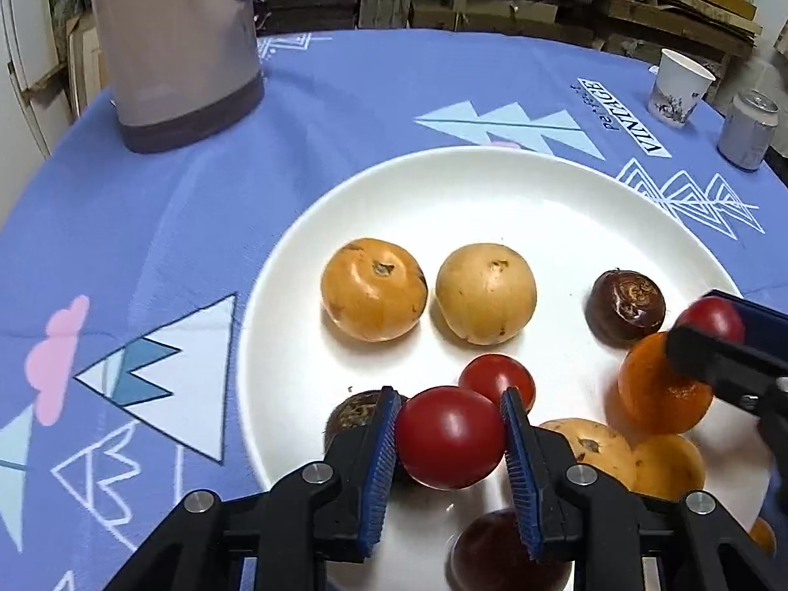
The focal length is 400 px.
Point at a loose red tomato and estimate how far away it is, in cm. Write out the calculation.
Pixel: (495, 380)
Opposite edges: (469, 362), (535, 399)
Span in the image = √((535 − 469)² + (399 − 362)²) = 76 px
True span ≈ 2.9 cm
Depth = focal length × true span / span in the image = 400 × 2.9 / 76 = 15.3 cm
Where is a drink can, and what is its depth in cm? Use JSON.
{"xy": [748, 130], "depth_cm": 33.6}
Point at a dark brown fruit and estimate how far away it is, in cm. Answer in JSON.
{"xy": [629, 307], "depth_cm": 18.2}
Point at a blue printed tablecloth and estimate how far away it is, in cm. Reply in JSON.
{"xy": [350, 113], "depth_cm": 31.5}
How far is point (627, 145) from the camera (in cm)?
34.5
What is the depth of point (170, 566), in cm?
4.7
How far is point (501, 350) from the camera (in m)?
0.186
